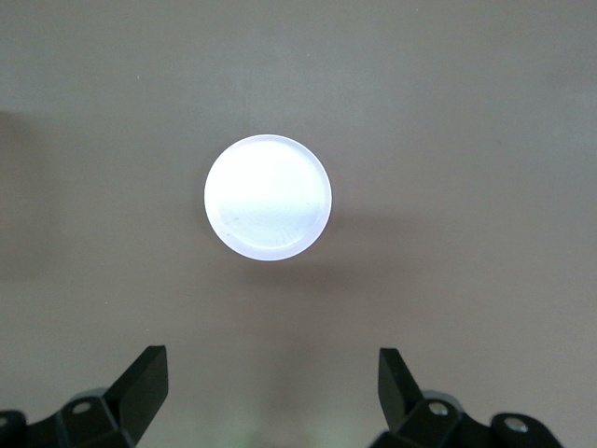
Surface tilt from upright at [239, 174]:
86°
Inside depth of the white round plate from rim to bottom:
0.6 inches
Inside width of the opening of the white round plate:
6.8 inches
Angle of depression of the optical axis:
79°
